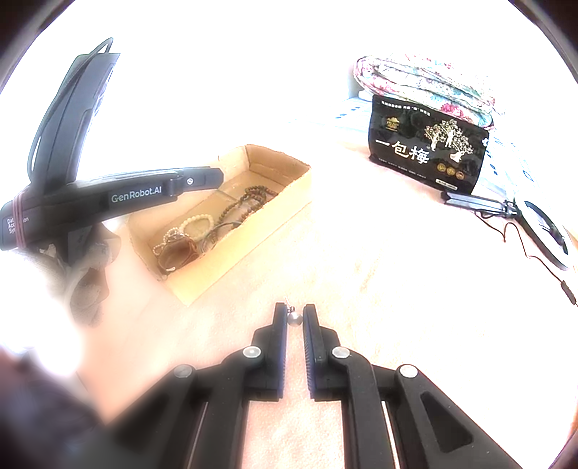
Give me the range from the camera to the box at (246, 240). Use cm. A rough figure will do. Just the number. 27
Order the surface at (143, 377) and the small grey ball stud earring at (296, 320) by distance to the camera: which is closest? small grey ball stud earring at (296, 320)
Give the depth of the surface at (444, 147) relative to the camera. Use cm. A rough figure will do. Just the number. 30
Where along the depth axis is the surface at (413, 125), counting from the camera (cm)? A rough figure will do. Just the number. 32
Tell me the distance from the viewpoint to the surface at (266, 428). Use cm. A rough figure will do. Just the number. 16
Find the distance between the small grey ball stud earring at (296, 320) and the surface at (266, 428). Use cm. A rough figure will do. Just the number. 14
